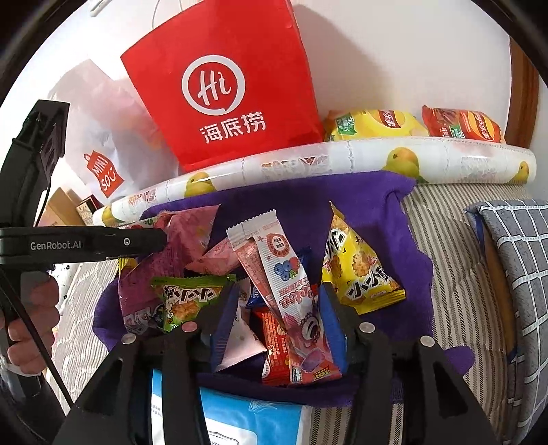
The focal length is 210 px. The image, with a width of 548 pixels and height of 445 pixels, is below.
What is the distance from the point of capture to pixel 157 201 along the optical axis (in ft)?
0.912

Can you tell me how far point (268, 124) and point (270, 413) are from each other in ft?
0.920

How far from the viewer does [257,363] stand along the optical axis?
0.137 meters

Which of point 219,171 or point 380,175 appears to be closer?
point 380,175

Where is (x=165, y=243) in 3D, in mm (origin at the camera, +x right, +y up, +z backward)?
(-89, -9, -150)

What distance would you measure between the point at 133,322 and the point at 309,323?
0.155m

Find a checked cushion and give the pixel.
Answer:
(514, 257)

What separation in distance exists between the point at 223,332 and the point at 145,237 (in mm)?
97

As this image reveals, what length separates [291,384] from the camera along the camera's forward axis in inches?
4.50

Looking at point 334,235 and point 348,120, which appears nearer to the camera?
point 334,235

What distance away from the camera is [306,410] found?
78 millimetres

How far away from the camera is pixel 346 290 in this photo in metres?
0.139

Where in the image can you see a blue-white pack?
(247, 421)

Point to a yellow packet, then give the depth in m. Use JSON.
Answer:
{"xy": [356, 270], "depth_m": 0.133}

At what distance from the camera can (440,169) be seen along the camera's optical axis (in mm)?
186

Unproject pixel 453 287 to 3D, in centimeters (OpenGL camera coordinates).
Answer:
(16.2, -5.1, -13.9)

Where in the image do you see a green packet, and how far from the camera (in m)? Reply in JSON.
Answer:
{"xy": [185, 301], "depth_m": 0.131}

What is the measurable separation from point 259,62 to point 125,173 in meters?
0.277

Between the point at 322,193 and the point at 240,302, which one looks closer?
the point at 240,302

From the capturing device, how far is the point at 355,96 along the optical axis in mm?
287

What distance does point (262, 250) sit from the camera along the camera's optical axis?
4.04 inches

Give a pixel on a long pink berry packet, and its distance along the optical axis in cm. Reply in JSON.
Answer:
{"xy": [295, 308], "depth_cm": 10.3}
